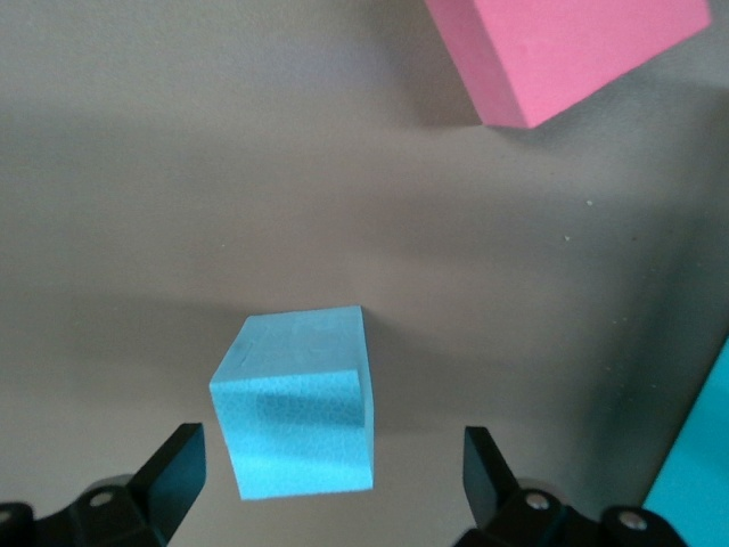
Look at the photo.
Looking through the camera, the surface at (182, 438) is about 13.6 cm away.
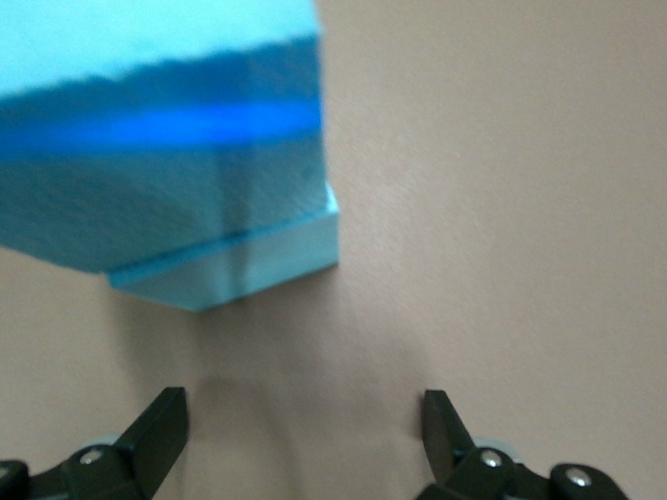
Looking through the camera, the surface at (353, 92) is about 17.9 cm away.
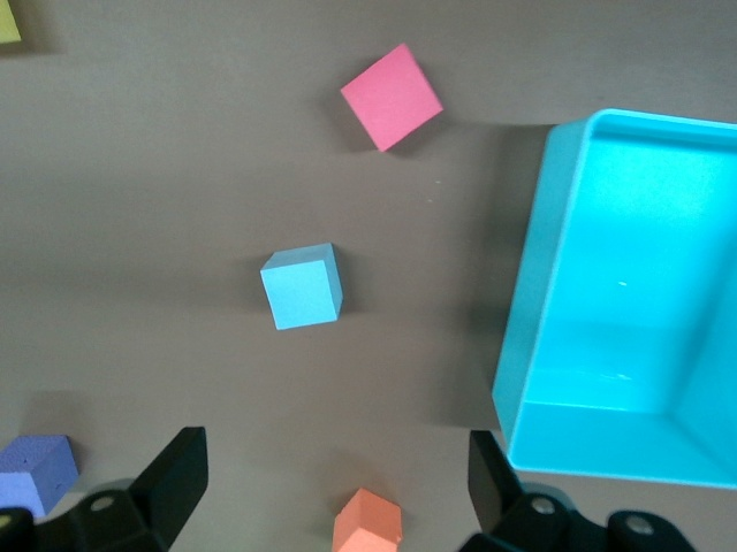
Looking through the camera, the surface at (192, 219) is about 44.4 cm away.
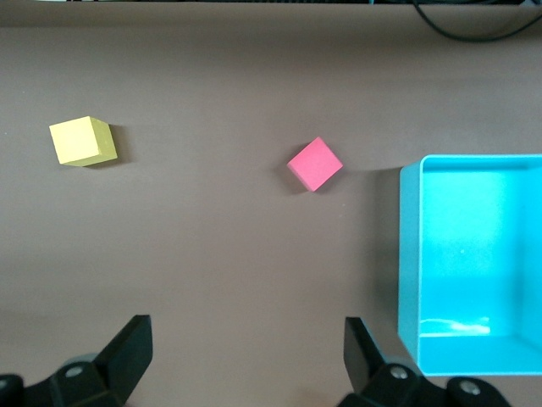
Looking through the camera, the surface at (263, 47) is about 54.8 cm away.
